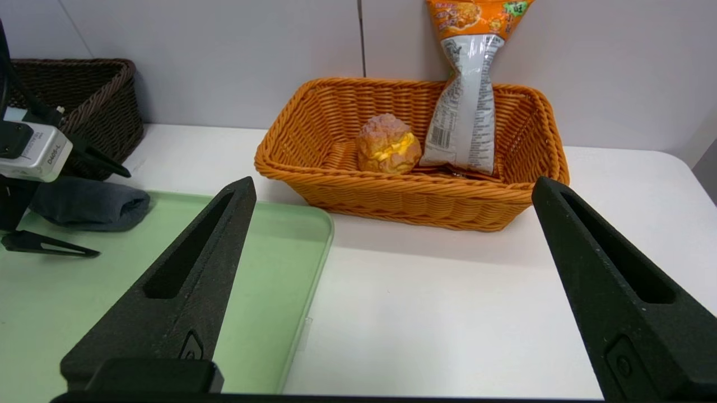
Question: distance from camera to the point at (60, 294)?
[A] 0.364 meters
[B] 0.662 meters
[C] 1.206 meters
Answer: A

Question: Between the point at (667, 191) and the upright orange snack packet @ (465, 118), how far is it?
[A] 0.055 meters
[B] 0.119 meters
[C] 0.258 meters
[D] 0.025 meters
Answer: C

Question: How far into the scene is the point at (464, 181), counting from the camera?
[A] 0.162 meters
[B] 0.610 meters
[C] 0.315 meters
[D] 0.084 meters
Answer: C

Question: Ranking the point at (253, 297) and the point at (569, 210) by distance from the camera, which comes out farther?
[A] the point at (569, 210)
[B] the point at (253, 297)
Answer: B

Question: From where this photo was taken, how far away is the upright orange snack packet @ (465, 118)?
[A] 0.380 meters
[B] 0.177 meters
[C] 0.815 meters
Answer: A

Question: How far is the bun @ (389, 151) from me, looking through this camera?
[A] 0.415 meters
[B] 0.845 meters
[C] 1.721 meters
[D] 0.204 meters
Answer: A

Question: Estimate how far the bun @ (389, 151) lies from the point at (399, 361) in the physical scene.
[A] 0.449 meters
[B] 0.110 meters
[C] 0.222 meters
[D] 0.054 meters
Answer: C

